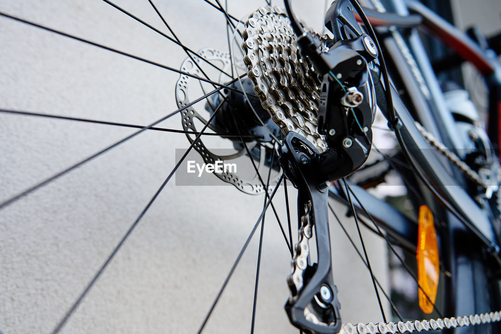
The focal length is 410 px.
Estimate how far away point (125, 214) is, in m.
0.512
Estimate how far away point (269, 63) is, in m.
0.351
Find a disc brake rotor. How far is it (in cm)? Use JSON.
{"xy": [195, 114], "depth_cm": 42.4}
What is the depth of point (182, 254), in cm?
55.0
